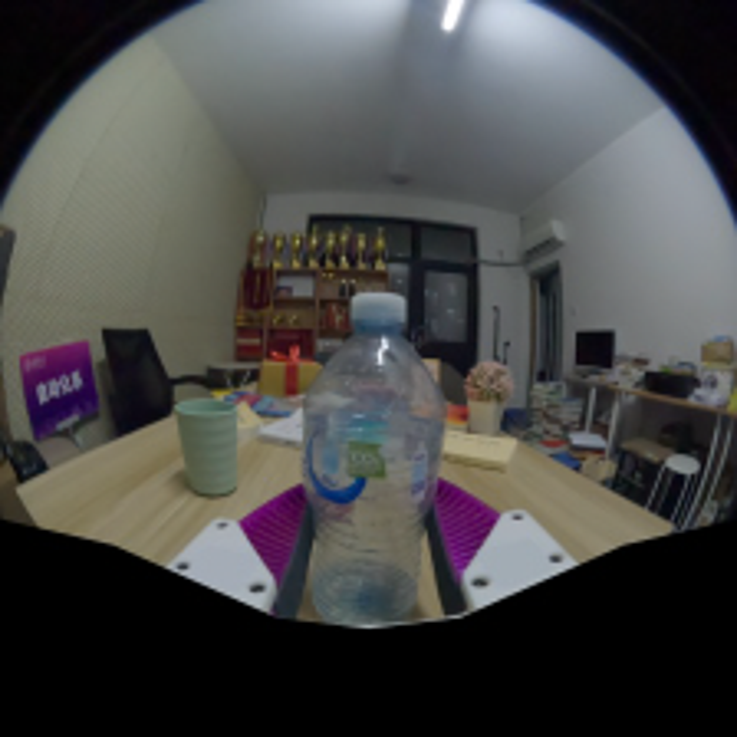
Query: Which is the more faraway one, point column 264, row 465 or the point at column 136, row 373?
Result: The point at column 136, row 373.
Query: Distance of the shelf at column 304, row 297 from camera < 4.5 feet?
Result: No.
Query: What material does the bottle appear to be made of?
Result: Clear plastic
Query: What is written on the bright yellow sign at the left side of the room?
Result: The sign at the left is purple rather than yellow, and it bears white characters.
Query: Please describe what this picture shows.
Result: A gripper is positioned around a bottle on a table in a cluttered room, with a cup, a flower arrangement, shelves of trophies and a side desk also visible.
